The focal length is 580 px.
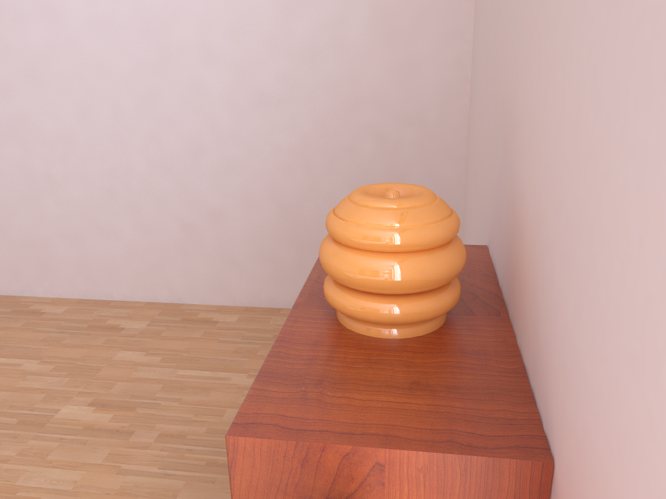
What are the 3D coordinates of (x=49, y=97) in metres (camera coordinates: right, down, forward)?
(-1.19, -0.64, 2.43)

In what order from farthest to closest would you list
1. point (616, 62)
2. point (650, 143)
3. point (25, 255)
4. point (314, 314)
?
point (25, 255)
point (314, 314)
point (616, 62)
point (650, 143)

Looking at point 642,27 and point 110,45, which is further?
point 110,45

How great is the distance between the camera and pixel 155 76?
92.0 inches

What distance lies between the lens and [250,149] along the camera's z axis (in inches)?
93.5

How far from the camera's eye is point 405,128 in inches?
88.6

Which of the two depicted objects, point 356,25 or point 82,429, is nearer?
point 82,429

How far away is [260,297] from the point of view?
2592 mm

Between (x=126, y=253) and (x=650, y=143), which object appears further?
(x=126, y=253)

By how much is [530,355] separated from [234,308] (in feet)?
6.20

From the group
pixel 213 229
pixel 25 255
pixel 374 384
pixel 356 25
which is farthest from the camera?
pixel 25 255

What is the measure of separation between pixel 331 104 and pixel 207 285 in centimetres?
99

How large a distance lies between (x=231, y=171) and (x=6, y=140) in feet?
3.36

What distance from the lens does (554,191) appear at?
735mm

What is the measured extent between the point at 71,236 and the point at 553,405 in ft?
8.00

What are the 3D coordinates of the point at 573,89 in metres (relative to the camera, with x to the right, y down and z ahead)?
(0.27, -0.18, 0.66)

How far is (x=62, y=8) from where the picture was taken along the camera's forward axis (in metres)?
2.30

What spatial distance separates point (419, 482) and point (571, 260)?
333mm

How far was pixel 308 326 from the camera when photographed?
104 centimetres

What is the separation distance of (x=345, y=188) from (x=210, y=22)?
830 mm

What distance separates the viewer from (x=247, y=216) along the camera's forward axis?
2473 mm

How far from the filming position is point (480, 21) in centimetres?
182

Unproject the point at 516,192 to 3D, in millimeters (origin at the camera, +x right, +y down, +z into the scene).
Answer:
(328, -101, 1028)
